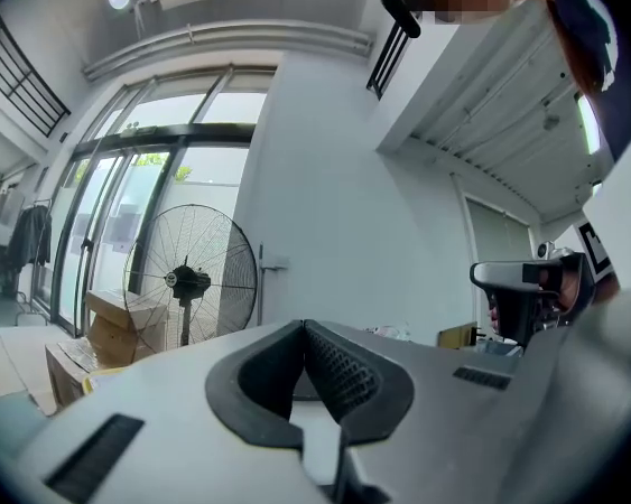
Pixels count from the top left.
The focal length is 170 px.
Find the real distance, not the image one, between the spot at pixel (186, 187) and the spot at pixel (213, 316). 136 cm
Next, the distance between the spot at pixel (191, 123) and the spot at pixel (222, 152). 65 cm
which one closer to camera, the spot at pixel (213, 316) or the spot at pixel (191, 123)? The spot at pixel (213, 316)
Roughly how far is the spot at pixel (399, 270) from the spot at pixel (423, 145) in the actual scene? 163 cm
